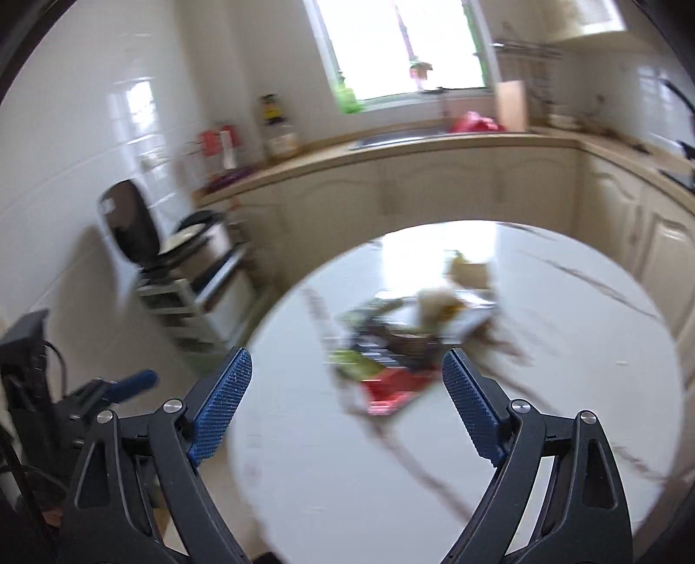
Depth to the surface at (517, 171), please.
A: 0.139 m
B: 0.439 m
C: 0.247 m
D: 0.779 m
D

checking depth order, the surface at (398, 164) or the surface at (312, 230) nearer the camera?
A: the surface at (312, 230)
B: the surface at (398, 164)
B

In terms of distance to the camera, which is greater: the surface at (294, 238) or the surface at (389, 287)?
A: the surface at (389, 287)
B: the surface at (294, 238)
B

How far off is the surface at (310, 253) from the surface at (312, 230)?
A: 0.115 m
B: 0.057 m
A

The surface at (310, 253): less than 0.7 m from camera?
A: No
B: Yes
A

